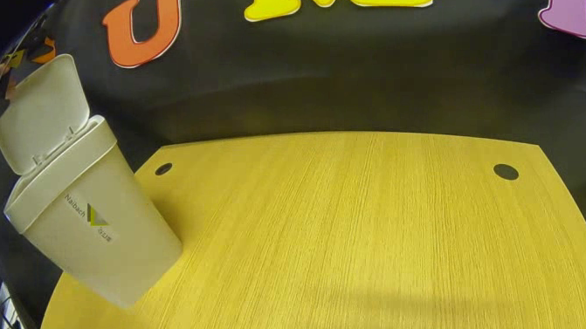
What's the 3D distance the surface at 514,47 to the wooden desktop at 367,259? Tell me briefly.
approx 530 mm

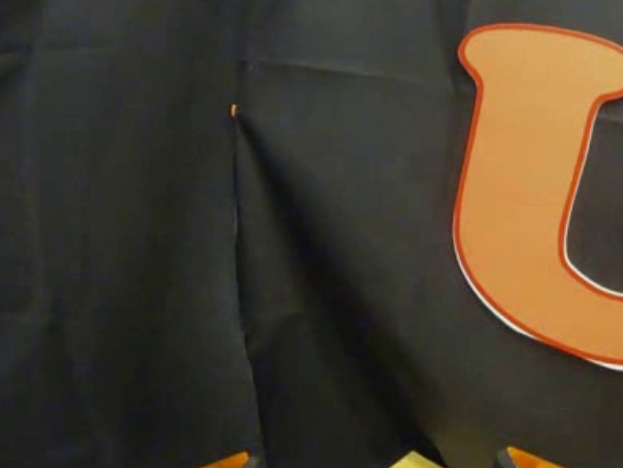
What's the 3D distance the surface at 566,132 to the surface at 275,138? Tell me briefly.
approx 313 mm

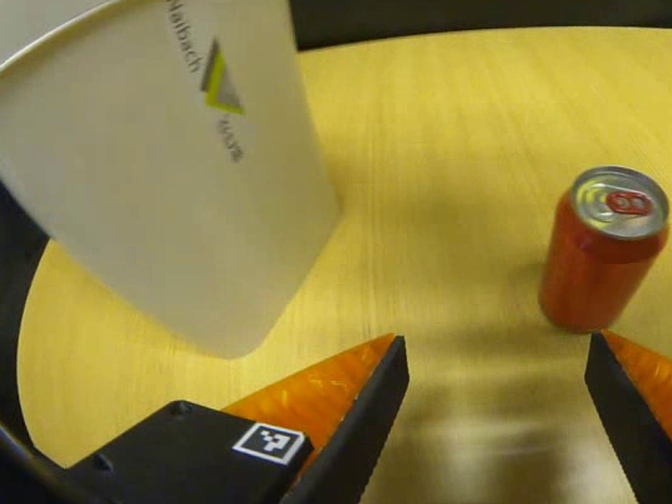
What's the 3D distance the surface at 322,71 to the orange-red pop can at 603,249? Tell me briefly.
approx 505 mm

